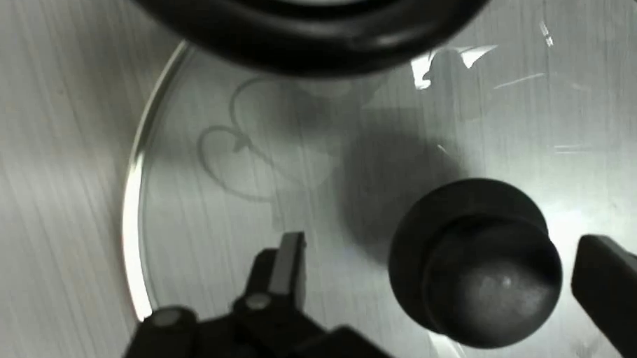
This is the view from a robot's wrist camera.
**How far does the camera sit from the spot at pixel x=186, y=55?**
Roughly 18.9 cm.

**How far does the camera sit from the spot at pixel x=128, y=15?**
Roughly 18.6 cm.

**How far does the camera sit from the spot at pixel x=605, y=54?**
Roughly 20.2 cm.

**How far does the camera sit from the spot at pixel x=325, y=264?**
Roughly 21.0 cm.

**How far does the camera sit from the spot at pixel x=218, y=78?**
Roughly 19.2 cm.

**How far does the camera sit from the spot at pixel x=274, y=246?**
Roughly 20.6 cm.

